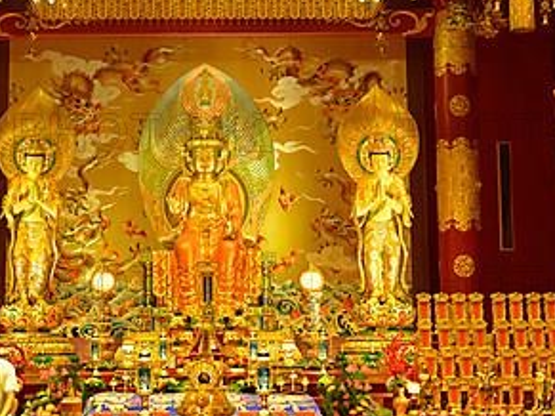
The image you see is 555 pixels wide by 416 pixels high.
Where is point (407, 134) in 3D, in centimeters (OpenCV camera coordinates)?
(129, -73, 1175)

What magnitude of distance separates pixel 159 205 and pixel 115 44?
1801 mm

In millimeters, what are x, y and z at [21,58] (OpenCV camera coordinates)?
(-2717, -1593, 12256)

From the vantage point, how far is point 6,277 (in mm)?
11542

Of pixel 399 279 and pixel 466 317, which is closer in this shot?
pixel 466 317

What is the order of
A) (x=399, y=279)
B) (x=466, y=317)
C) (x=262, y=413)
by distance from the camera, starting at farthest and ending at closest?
1. (x=399, y=279)
2. (x=466, y=317)
3. (x=262, y=413)

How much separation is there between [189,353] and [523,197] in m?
4.55

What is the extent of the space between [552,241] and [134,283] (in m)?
4.24

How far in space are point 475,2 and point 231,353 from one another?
4.69 metres

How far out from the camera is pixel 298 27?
479 inches

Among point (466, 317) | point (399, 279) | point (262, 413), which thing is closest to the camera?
point (262, 413)

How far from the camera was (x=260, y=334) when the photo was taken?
1021 cm

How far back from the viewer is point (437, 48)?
1197 centimetres

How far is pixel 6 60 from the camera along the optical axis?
12.2 m

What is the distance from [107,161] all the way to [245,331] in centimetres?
303

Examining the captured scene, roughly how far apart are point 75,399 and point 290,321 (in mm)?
7071

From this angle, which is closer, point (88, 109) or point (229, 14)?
point (229, 14)

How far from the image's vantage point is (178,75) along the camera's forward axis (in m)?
12.3

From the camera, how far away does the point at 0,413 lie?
6.61m

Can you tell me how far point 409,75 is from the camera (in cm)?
1243

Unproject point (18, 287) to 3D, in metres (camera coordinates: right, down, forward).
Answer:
(-2.48, 0.76, 11.06)

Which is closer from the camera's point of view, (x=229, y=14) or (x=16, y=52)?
(x=229, y=14)

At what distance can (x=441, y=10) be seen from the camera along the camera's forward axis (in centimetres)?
1195
